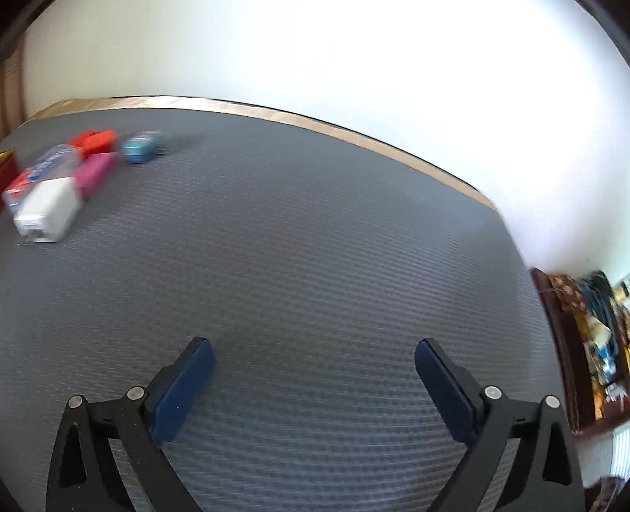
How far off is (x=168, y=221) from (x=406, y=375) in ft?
0.631

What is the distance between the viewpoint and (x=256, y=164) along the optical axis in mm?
231

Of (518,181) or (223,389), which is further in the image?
(518,181)

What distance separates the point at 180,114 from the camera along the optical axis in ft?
0.913

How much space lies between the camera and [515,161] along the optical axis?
0.378 metres

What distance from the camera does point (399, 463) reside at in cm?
9.7

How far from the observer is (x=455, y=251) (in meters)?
0.241

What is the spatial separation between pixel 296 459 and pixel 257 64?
0.481m

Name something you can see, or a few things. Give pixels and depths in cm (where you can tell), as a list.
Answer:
- grey table (315, 257): 17.5 cm
- clear packet (39, 172)
- white block (47, 210)

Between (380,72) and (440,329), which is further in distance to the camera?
(380,72)

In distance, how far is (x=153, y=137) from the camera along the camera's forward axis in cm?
18.9

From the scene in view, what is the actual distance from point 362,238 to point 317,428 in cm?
14.6

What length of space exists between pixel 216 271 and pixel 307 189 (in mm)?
118

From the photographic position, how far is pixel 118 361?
0.091 meters

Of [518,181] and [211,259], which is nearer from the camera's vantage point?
[211,259]

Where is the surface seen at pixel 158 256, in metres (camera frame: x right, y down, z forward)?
(-0.100, -0.001, 0.137)

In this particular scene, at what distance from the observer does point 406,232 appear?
0.750ft

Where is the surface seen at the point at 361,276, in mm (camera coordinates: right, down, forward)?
(33, 15, 176)
